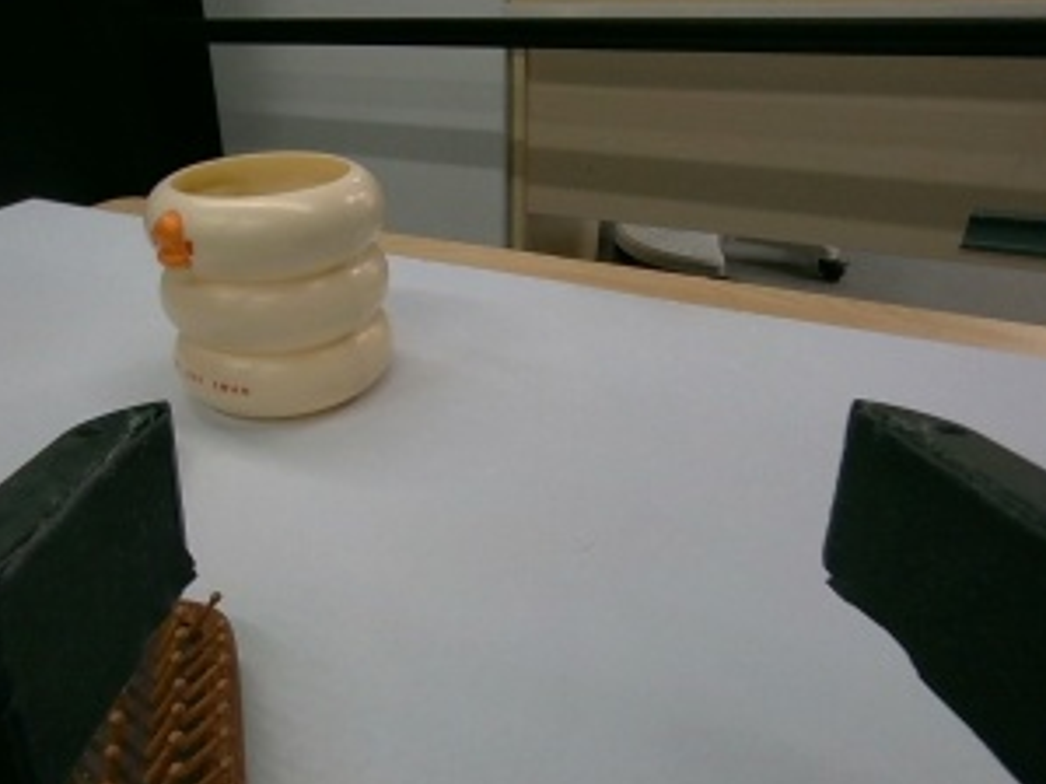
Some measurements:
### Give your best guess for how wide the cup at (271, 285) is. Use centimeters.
9.5 centimeters, roughly.

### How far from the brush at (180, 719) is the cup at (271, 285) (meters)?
Just about 0.175 meters.

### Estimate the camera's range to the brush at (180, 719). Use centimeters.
The depth is 18.5 centimeters.

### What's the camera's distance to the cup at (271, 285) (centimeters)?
It's roughly 30.9 centimeters from the lens.

